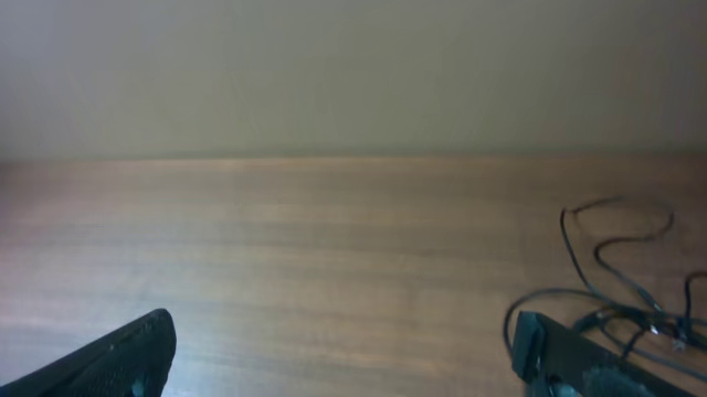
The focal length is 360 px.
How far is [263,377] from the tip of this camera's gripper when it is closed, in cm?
30.6

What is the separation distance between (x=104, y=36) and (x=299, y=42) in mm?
338

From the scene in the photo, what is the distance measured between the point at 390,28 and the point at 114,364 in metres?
0.535

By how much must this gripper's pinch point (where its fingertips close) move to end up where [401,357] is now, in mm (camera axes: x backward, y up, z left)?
(-257, -123, -51)

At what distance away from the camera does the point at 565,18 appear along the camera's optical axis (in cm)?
47.3

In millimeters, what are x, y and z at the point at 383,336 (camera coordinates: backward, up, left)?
(-371, -145, -35)

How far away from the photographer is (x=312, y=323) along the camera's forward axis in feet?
1.290

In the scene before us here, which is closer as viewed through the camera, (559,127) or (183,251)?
(183,251)

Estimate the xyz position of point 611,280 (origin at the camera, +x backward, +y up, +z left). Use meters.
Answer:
(-0.393, -0.092, -0.289)

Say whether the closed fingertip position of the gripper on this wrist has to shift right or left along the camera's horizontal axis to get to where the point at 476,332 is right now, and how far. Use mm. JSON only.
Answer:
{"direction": "right", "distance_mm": 129}

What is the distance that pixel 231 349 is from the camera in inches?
14.91

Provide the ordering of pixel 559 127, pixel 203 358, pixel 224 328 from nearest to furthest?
pixel 203 358 → pixel 224 328 → pixel 559 127

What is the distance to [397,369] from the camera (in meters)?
0.343

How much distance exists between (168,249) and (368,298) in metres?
0.303

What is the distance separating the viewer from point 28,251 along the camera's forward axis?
1.788ft

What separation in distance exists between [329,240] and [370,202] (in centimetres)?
9.7

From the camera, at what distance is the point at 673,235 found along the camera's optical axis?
0.432 metres

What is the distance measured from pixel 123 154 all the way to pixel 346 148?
48.6 centimetres

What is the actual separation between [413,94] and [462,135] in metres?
0.111

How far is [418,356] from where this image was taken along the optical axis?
0.350 meters

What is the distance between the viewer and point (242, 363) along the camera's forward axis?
365 mm

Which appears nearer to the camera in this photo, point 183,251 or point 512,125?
point 183,251

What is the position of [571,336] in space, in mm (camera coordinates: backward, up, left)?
(-76, -30, -47)

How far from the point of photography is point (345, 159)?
65.5cm

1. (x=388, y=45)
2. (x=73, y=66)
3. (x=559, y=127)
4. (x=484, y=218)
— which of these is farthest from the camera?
(x=73, y=66)

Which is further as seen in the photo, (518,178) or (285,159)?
(285,159)

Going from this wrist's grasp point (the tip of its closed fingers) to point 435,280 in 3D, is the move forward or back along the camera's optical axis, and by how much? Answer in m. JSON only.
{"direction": "forward", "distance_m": 0.325}
